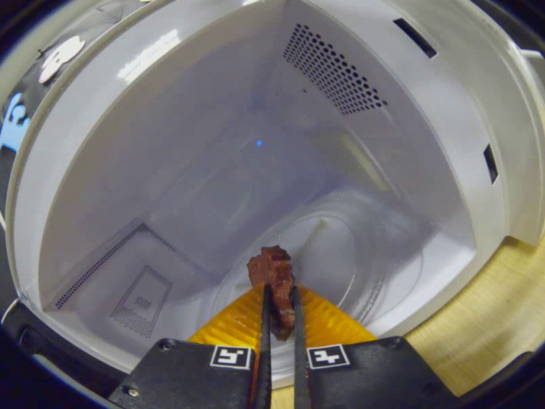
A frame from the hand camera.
1. Pick the nearer of pixel (108, 314) and pixel (214, 338).
Pixel (214, 338) is nearer.
2. Given pixel (252, 301) and pixel (350, 339), return the one farther from the camera.
I think pixel (252, 301).
3. What's nearer the camera in this picture, pixel (308, 298) or pixel (236, 163)?
Pixel (308, 298) is closest.
4. What's the distance to pixel (363, 339) from the camera position? Give it in mm.
75 millimeters or so.
5. Judging from the image, how far is pixel (236, 163) from pixel (108, 314)? Give it in mm.
291 millimeters or so.
